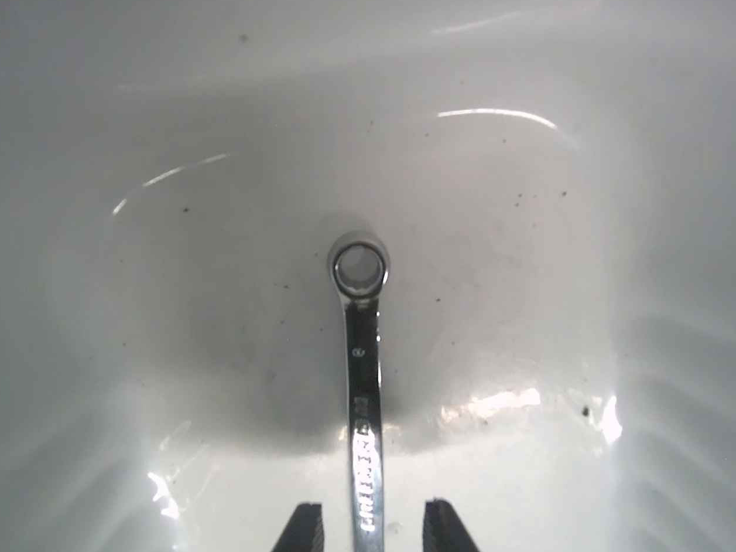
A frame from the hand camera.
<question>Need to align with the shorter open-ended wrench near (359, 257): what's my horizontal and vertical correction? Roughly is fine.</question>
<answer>0 in left and 2 in up</answer>
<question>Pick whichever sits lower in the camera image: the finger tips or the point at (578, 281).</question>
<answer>the finger tips</answer>
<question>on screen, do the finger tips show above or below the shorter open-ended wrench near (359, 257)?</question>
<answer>below</answer>
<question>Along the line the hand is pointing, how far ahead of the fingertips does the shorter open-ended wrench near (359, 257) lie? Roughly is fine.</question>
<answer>1 in</answer>
